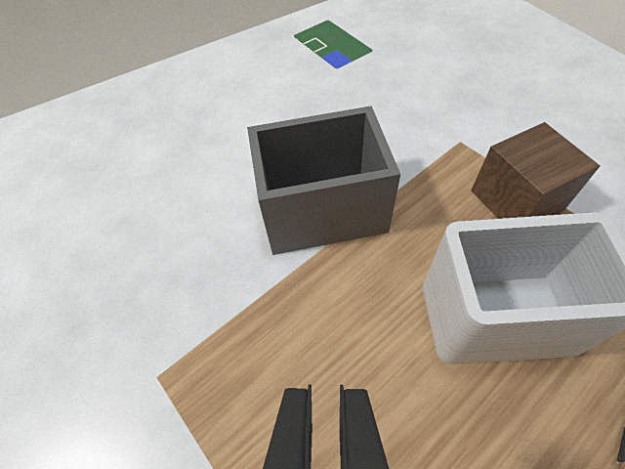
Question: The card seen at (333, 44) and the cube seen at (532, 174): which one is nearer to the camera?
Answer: the cube

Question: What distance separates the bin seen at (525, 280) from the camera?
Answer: roughly 0.288 meters

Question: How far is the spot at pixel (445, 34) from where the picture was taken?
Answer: roughly 0.466 meters

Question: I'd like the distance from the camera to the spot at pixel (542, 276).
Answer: roughly 0.285 meters

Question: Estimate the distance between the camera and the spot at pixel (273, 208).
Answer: roughly 0.265 meters

